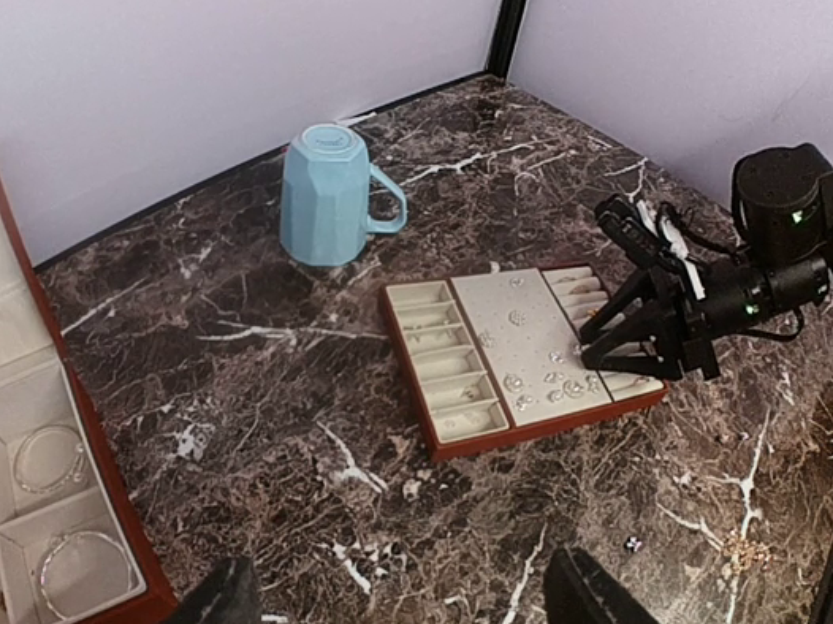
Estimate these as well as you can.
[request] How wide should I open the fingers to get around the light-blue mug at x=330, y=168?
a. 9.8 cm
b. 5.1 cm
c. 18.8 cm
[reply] a
